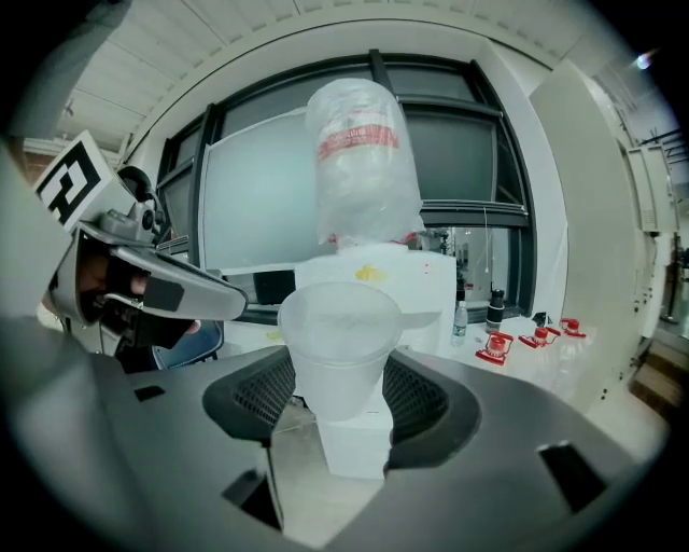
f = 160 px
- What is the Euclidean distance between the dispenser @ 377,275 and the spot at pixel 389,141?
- 28.9 cm
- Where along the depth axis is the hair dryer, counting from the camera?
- I don't see any hair dryer in this image.
